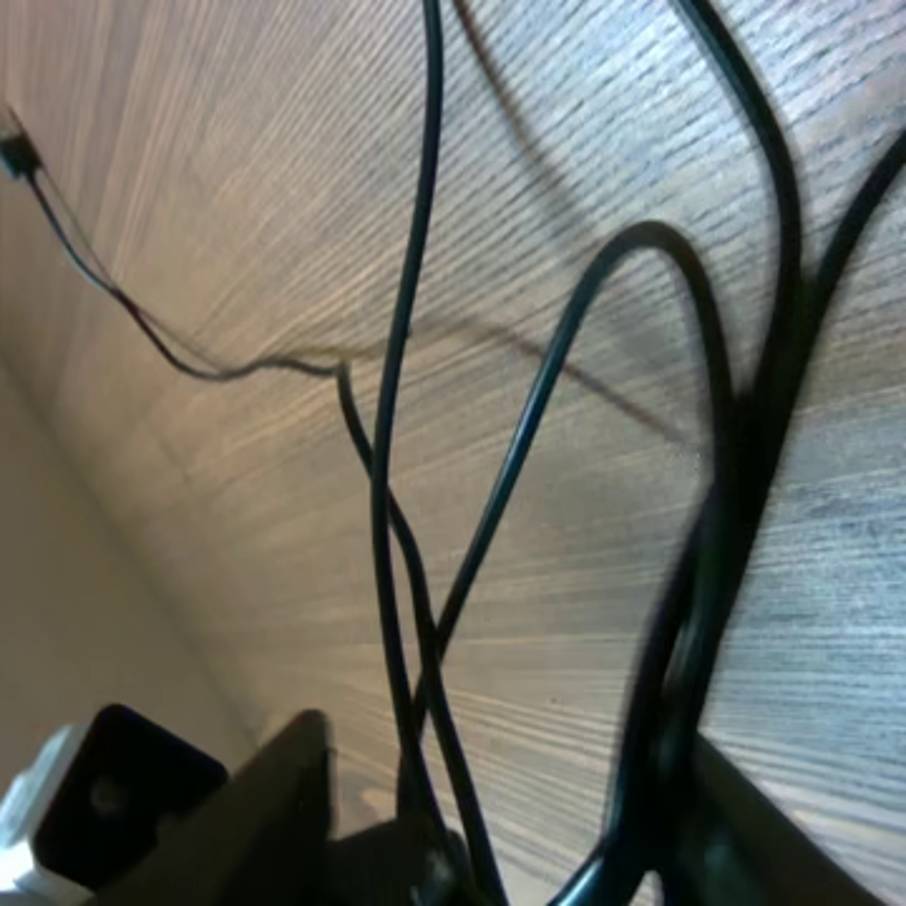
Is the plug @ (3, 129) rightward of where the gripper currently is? no
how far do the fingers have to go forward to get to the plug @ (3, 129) approx. 0.336 meters
